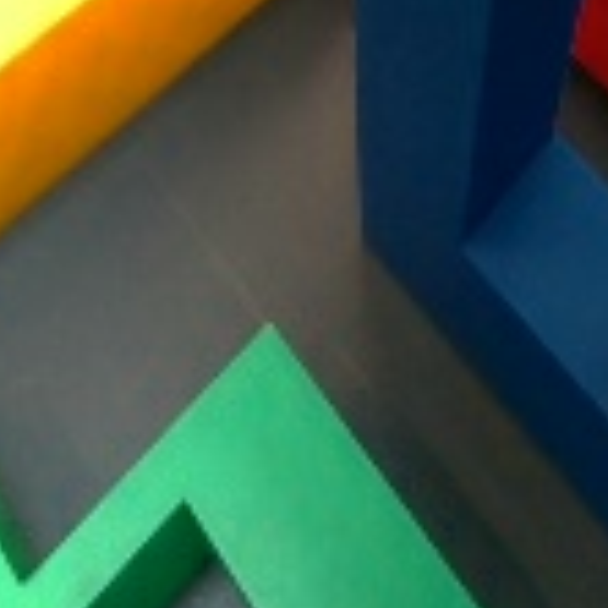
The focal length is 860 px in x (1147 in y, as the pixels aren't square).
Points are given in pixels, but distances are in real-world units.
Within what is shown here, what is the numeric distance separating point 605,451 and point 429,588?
41 millimetres

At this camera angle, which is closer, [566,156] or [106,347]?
[566,156]

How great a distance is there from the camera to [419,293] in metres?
0.199

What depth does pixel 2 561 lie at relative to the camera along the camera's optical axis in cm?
16.2

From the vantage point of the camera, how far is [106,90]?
0.214m

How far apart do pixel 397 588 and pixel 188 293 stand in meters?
0.081

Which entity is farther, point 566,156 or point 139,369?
point 139,369

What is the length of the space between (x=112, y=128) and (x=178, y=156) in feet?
0.058

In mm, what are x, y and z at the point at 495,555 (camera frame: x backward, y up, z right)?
(-183, -40, 41)

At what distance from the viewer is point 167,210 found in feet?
0.712

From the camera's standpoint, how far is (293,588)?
15.5 centimetres

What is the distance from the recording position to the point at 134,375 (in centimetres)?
20.4

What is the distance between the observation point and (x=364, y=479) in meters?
0.160

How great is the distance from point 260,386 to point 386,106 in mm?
46

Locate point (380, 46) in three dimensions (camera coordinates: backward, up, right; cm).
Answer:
(-15.1, 3.5, 1.4)

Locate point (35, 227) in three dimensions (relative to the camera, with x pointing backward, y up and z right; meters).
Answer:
(-0.218, 0.015, -0.064)

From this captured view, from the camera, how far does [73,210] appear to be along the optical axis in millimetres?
219

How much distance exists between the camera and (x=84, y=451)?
0.653 ft

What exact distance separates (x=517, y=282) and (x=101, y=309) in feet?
0.325

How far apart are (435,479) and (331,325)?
36mm
